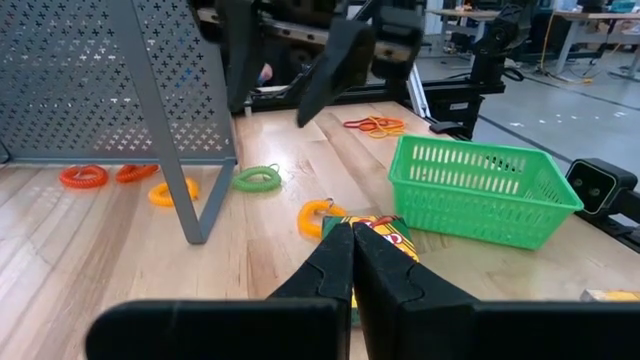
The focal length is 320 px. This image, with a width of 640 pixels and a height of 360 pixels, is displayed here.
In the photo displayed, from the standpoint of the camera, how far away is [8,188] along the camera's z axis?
38.2 cm

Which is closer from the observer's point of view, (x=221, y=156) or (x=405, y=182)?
(x=405, y=182)

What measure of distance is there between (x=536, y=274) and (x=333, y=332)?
292mm

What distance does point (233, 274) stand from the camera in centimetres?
26.5

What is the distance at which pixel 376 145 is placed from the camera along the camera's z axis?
487 mm

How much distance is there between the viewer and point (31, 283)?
25.7cm

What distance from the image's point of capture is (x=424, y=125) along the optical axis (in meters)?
0.560

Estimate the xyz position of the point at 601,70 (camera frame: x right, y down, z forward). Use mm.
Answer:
(3820, -1539, 4388)

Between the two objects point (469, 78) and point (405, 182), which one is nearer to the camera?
point (405, 182)

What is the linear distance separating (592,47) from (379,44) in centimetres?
580.8

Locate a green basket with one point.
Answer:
(480, 190)

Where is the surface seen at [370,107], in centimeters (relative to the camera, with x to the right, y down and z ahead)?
(9.5, -15.0, 64.4)

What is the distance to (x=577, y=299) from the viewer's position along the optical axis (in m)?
0.241

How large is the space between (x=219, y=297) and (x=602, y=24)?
18.885 ft

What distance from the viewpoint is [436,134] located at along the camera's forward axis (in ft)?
1.725

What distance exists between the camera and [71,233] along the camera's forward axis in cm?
30.9

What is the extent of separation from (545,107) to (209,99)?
3.814 metres

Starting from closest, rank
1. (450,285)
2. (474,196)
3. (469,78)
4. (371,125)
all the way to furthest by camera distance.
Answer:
(450,285) → (474,196) → (371,125) → (469,78)
